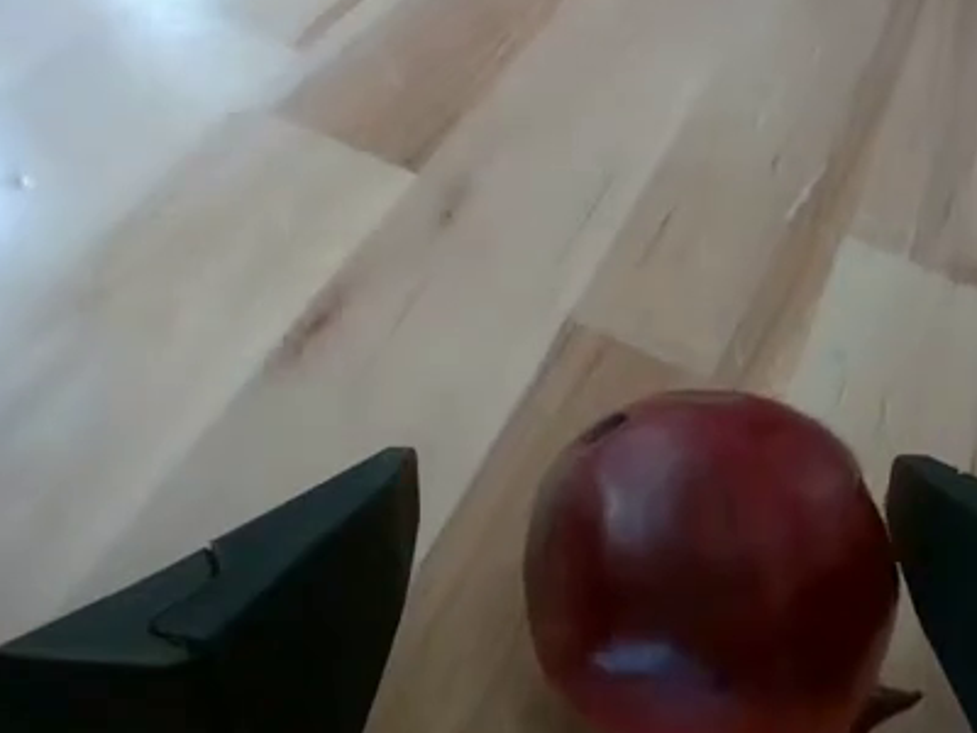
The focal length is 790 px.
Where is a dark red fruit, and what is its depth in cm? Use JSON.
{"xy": [711, 577], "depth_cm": 8.7}
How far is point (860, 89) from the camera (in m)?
0.203
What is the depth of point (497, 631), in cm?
12.0
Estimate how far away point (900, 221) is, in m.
0.178
